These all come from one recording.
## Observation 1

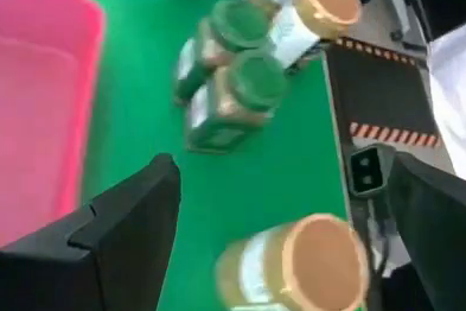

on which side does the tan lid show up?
right

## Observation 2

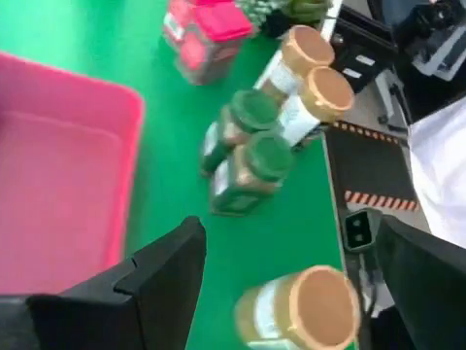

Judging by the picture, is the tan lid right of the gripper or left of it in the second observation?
right

